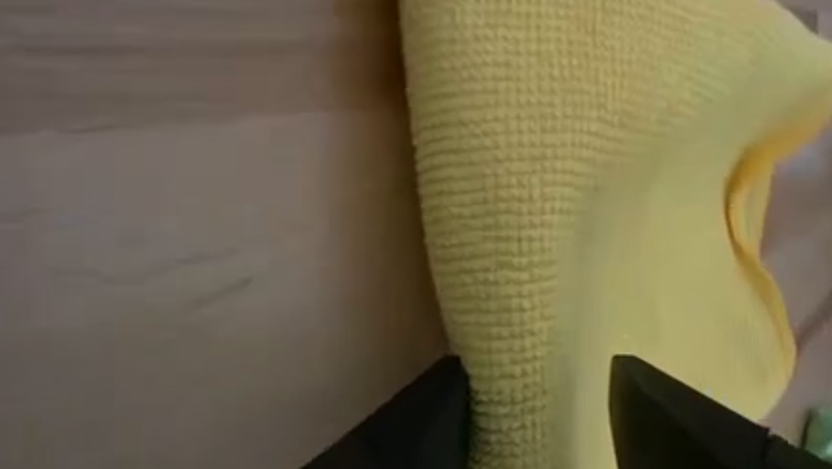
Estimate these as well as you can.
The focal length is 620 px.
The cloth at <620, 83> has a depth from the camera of 0.115 m.
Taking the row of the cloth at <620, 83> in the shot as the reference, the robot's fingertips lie below it.
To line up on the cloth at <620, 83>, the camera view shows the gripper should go up.
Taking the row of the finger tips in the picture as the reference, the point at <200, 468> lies below it.
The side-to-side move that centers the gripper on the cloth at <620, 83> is 0.015 m to the right.
